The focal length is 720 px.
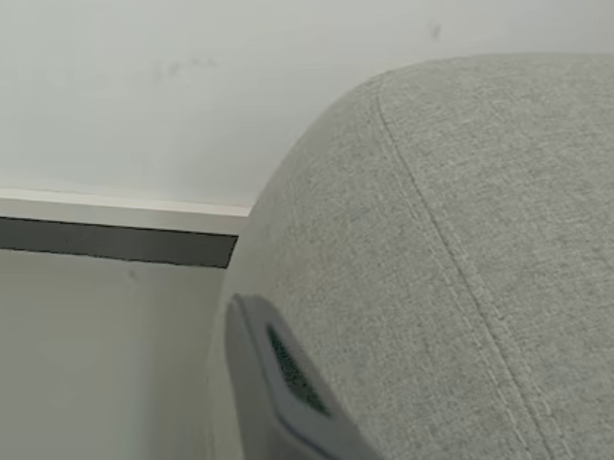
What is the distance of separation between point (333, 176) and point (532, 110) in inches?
2.95

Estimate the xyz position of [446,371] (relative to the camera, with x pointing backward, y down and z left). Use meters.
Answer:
(-0.222, 0.040, -0.038)

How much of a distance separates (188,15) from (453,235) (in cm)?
35.5

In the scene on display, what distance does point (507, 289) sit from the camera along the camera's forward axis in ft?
0.762

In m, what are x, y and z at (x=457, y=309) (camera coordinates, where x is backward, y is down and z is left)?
(-0.234, 0.024, -0.043)

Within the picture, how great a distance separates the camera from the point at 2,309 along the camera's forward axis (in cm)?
58.7

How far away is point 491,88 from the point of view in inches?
12.54

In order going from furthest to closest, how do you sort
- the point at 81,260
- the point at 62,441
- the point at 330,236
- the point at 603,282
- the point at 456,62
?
the point at 81,260
the point at 62,441
the point at 456,62
the point at 330,236
the point at 603,282

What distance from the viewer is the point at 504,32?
596mm

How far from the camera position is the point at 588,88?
12.48 inches

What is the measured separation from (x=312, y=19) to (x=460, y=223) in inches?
13.59

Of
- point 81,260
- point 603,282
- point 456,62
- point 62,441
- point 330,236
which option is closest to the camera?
point 603,282

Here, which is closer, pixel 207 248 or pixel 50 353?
pixel 50 353

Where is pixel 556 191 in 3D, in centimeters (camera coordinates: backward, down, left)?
(-25.9, -1.2, -7.6)

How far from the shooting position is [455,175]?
0.908 feet

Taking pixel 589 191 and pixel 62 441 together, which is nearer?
pixel 589 191

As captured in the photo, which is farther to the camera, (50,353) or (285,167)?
(50,353)

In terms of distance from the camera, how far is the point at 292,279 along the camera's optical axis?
30.1 cm

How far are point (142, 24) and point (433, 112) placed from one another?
30.3 centimetres

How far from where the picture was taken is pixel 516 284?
0.762ft

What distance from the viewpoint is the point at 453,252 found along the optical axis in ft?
0.818

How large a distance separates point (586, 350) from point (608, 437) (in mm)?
26

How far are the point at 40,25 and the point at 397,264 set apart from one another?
1.273ft
